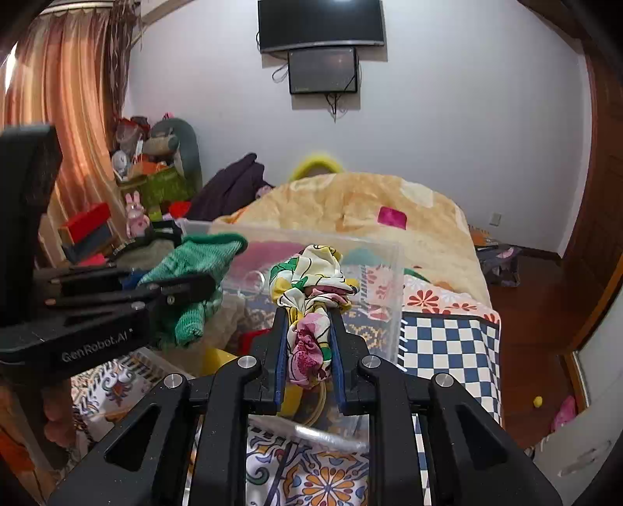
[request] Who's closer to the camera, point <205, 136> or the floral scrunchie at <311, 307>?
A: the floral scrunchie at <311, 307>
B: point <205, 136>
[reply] A
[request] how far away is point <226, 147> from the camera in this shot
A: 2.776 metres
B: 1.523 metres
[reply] B
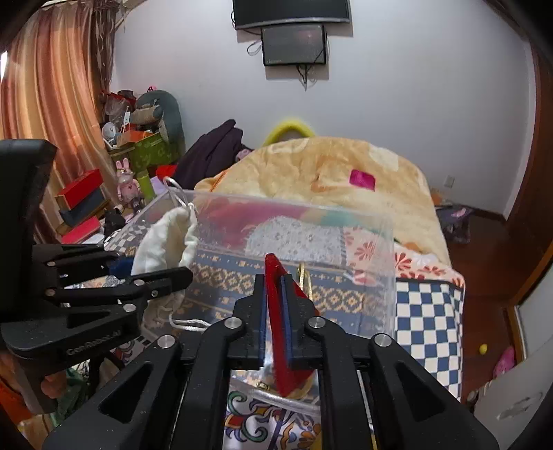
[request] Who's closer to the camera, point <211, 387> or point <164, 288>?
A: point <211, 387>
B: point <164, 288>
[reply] A
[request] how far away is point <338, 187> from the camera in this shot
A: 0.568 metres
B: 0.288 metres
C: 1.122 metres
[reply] A
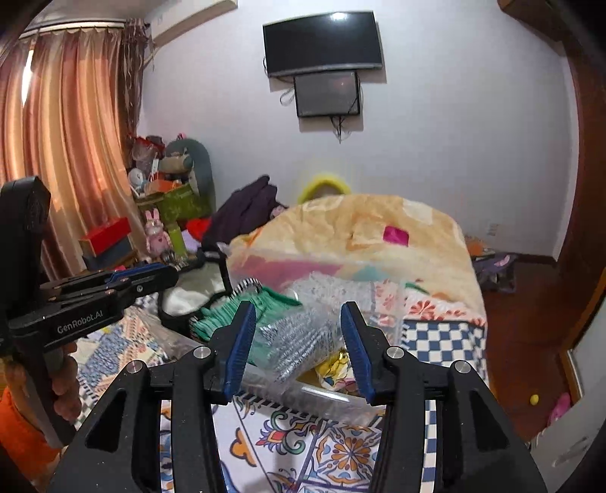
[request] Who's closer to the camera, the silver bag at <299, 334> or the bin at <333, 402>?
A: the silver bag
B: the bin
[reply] B
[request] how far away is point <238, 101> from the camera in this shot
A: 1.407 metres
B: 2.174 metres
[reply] A
